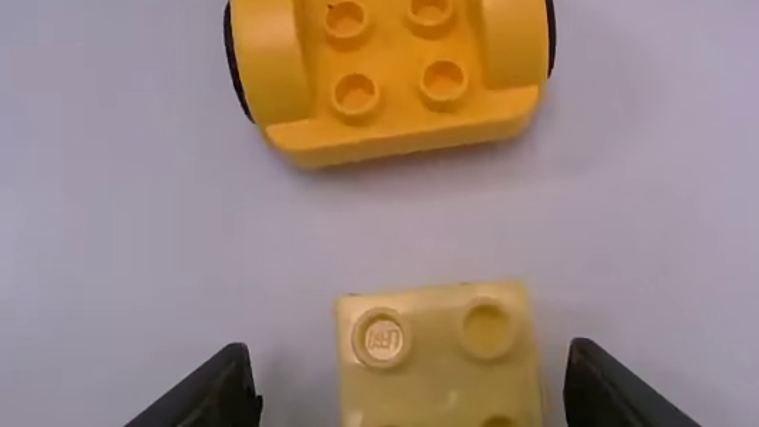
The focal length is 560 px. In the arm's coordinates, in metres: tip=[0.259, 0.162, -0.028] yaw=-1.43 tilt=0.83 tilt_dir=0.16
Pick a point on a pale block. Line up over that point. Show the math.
Pale block: pixel (437, 368)
Going straight down, the gripper lands at: (411, 373)
Error right in the picture ≈ 0.004 m
Error up in the picture ≈ 0.000 m
Picture right, in the arm's axes = (cos(yaw), sin(yaw)) = (cos(-1.43), sin(-1.43)) = (0.140, -0.990)
Picture up, in the arm's axes = (-sin(yaw), cos(yaw)) = (0.990, 0.140)
Move = error right × picture right + error up × picture up = 0.004 × (0.140, -0.990) + 0.000 × (0.990, 0.140) = (0.001, -0.004) m
Target = tip + move = (0.259, 0.162) + (0.001, -0.004) = (0.260, 0.158) m
Length of the move = √(0.001² + (-0.004)²) = 0.004 m
Lined up to begin with (within 0.02 m)? 0.004 < 0.02, so yes
